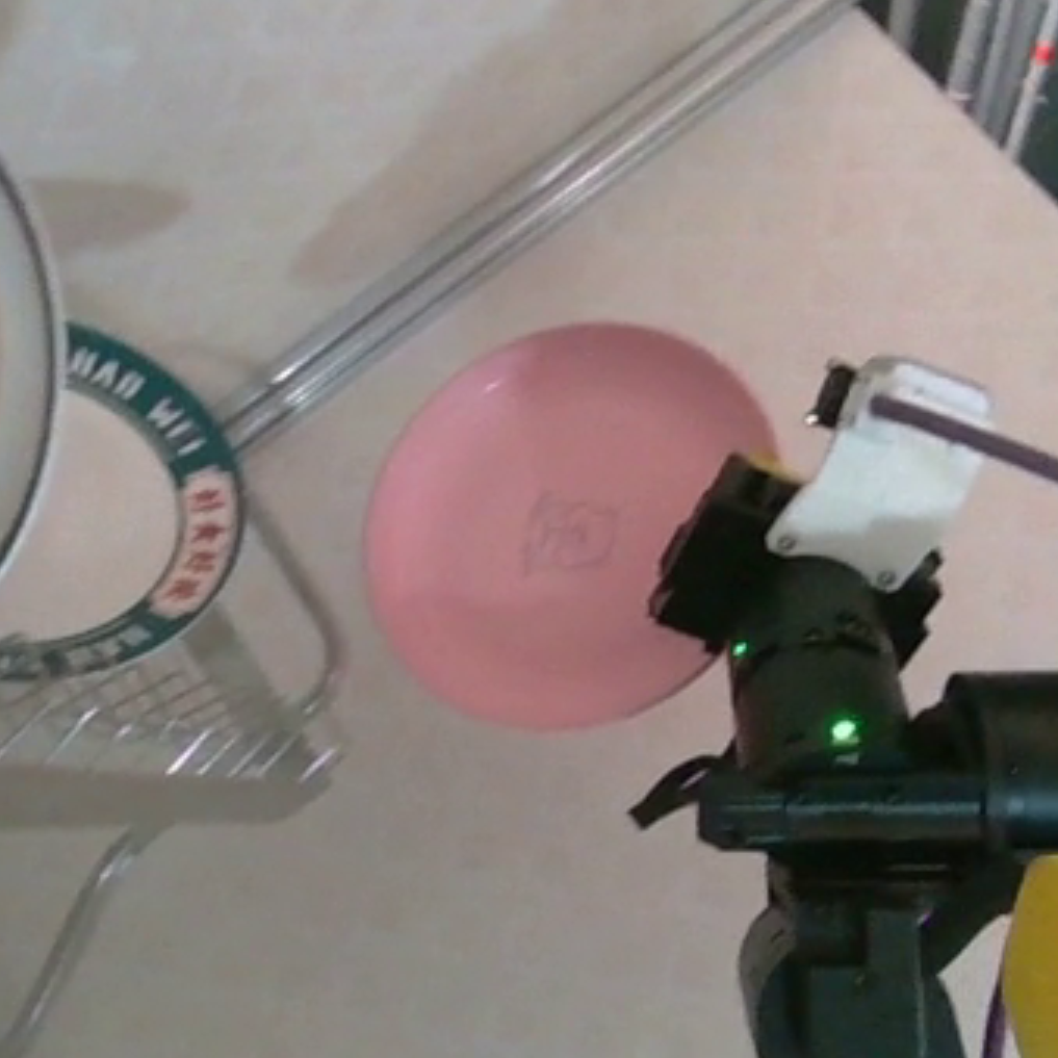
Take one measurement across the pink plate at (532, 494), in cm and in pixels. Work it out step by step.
True size ~ 19.2 cm
Edge pixels: (497, 719), (617, 325)
Size in the image = sqrt((617 - 497)**2 + (719 - 325)**2) = 412 px
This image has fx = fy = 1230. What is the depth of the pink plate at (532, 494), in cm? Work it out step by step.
Distance = focal length * true size / size in the image = 1230 * 19.2 / 412 = 57.3 cm
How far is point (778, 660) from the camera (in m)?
0.40
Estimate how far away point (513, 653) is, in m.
0.56
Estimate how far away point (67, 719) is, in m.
0.42
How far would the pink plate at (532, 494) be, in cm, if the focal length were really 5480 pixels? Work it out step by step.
Distance = focal length * true size / size in the image = 5480 * 19.2 / 412 = 255.4 cm
